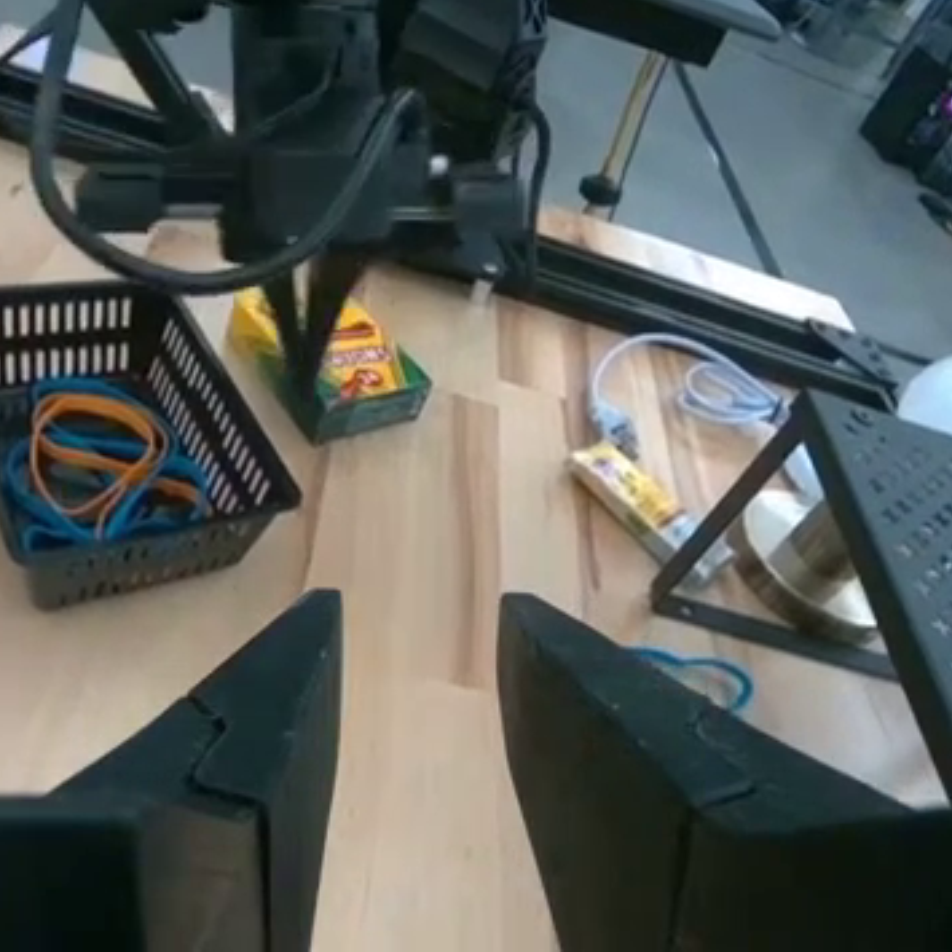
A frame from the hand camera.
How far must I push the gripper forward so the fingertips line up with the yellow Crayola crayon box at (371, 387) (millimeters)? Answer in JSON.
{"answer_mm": 346}
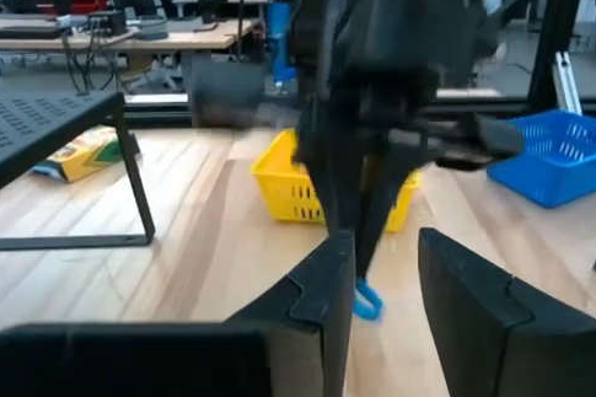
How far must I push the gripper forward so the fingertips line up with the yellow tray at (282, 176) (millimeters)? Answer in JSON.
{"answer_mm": 232}
